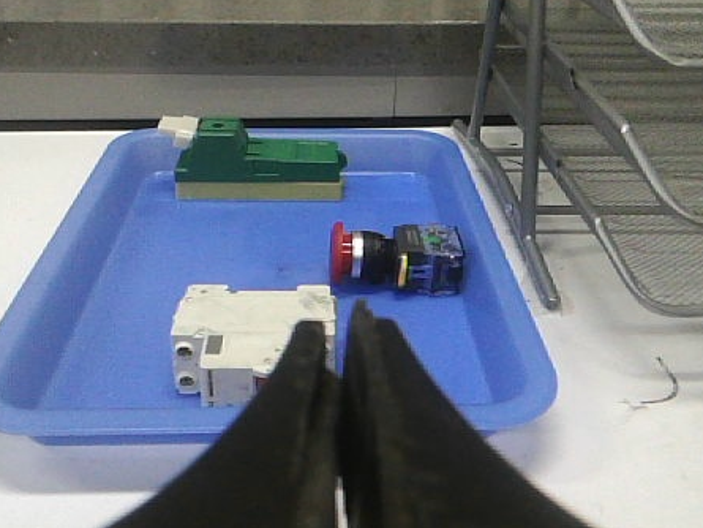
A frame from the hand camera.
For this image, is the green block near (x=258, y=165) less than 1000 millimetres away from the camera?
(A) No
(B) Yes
(B)
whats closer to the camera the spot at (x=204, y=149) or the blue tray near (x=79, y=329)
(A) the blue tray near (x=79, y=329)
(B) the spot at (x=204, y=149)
(A)
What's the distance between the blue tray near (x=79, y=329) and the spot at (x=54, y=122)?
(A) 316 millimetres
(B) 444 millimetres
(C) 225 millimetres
(A)
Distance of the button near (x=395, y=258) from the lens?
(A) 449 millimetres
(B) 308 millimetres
(A)
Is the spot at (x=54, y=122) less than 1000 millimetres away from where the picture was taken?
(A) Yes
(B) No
(A)
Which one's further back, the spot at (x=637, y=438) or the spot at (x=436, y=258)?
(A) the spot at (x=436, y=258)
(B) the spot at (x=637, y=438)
(A)
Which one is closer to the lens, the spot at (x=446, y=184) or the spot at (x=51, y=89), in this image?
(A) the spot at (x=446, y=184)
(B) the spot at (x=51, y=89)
(A)
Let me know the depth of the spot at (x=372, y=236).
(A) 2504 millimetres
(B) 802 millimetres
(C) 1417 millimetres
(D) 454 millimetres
(D)
